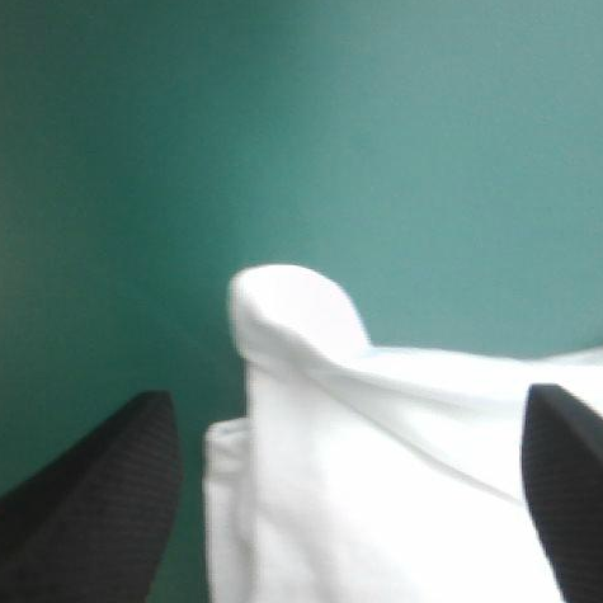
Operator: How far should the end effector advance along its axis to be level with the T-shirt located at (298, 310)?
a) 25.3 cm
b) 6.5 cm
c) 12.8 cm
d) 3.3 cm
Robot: c)
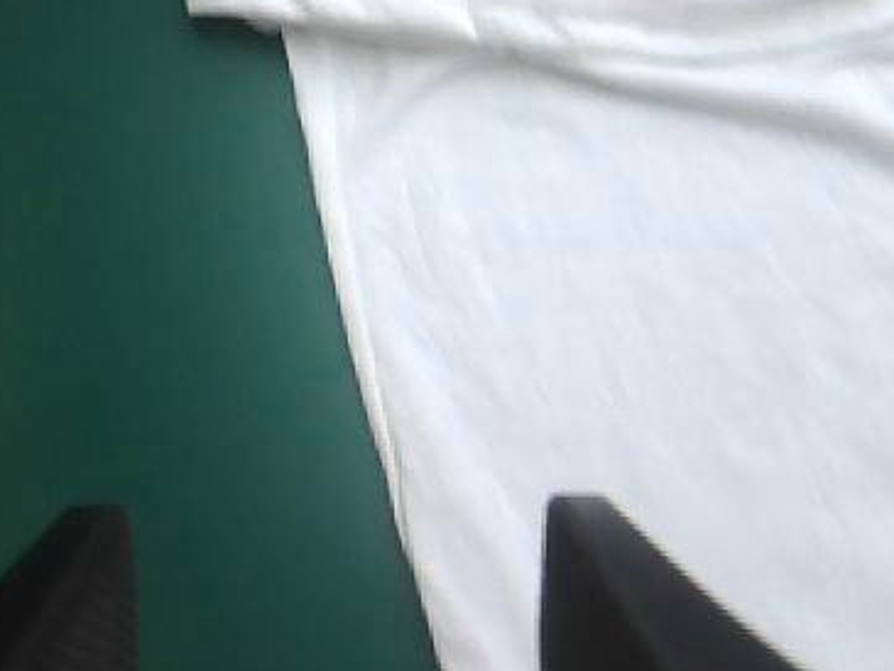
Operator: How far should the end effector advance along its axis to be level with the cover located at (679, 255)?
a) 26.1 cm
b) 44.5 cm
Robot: a)
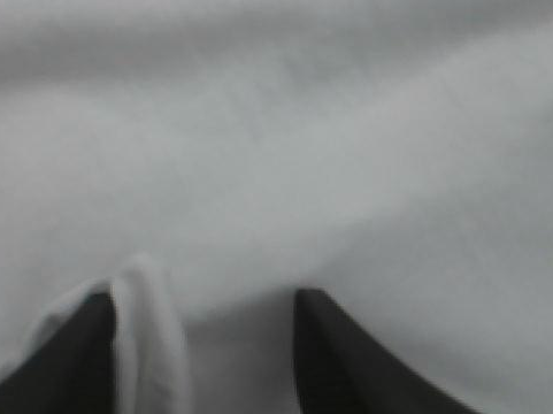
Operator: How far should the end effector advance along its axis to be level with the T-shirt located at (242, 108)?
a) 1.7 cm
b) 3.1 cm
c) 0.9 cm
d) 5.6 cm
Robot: b)
